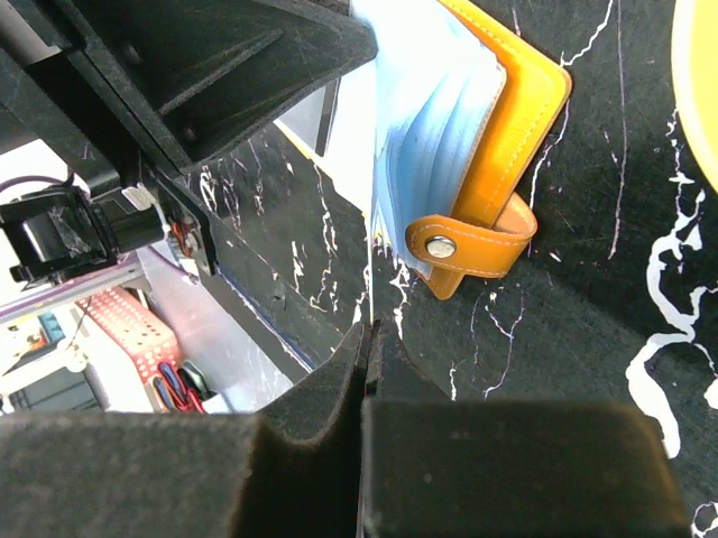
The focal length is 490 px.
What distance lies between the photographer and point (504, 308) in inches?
7.29

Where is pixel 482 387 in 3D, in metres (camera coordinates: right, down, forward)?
(0.056, 0.053, 0.215)

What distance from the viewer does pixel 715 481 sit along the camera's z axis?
0.140 meters

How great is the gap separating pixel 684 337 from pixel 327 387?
106 millimetres

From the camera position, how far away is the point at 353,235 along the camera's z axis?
9.93 inches

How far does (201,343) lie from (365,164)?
22.01 inches

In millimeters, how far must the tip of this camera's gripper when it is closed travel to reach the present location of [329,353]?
205

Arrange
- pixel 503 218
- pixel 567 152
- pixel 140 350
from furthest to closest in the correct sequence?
pixel 140 350 → pixel 503 218 → pixel 567 152

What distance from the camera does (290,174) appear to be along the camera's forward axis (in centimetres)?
28.2

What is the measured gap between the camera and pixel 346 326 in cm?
30.2

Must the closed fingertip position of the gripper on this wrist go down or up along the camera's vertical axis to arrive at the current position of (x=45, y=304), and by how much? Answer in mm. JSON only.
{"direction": "down", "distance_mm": 36}

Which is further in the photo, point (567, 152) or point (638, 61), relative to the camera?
point (567, 152)

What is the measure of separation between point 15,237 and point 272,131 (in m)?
0.283

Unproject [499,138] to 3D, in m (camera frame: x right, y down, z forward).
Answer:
(0.044, -0.041, 0.150)

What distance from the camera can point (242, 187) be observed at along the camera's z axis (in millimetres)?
345

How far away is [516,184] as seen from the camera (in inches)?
6.05

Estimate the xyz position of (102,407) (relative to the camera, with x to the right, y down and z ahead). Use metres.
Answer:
(-1.357, 0.738, 2.671)

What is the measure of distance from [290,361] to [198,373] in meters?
0.440

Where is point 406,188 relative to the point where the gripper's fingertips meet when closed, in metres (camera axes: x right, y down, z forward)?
(0.012, -0.046, 0.014)

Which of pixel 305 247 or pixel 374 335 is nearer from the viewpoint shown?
pixel 374 335

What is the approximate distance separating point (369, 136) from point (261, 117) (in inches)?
1.80

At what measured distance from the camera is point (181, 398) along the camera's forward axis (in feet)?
2.570

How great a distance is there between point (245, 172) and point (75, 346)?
133.8 centimetres

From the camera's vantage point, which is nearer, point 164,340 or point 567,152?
point 567,152

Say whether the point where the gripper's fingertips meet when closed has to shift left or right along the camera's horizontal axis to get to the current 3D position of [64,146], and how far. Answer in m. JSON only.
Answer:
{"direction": "left", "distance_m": 0.086}

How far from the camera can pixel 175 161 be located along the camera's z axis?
165 millimetres

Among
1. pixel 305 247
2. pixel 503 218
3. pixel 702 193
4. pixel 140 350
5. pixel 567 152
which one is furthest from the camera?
pixel 140 350
